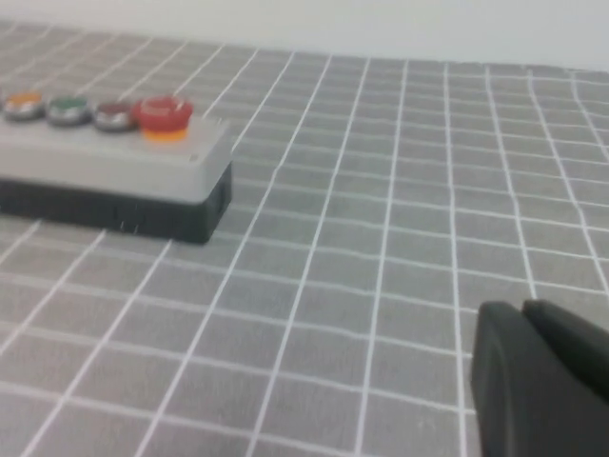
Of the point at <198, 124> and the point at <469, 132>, the point at <198, 124> is higher.
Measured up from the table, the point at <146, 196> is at 3 cm.
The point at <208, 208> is 3 cm above the table.
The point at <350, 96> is 0 cm above the table.
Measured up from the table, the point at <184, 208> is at 3 cm.
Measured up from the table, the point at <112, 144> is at 6 cm.
